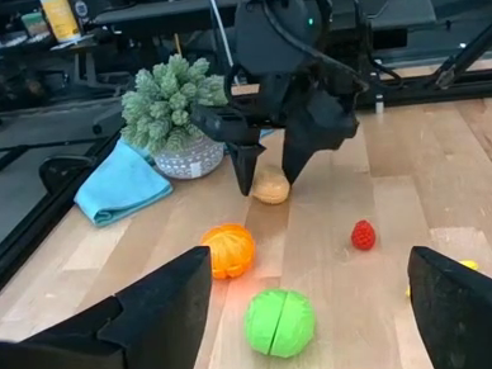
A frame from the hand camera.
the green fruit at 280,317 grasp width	5.0 cm
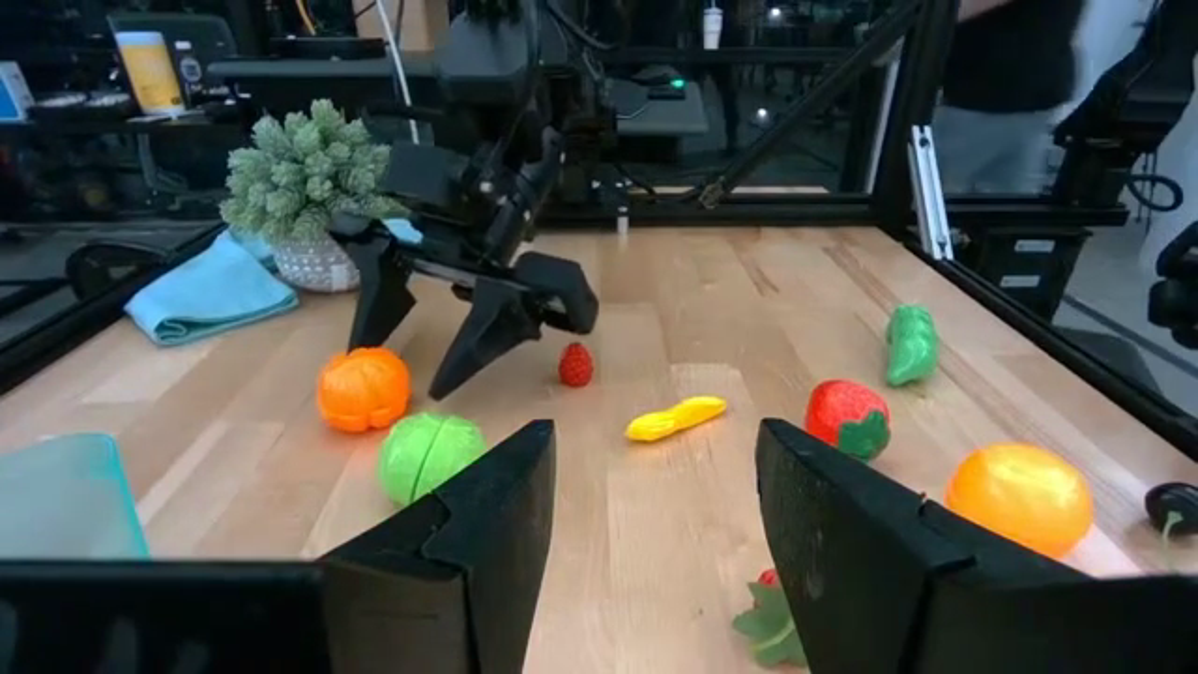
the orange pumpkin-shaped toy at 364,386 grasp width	5.0 cm
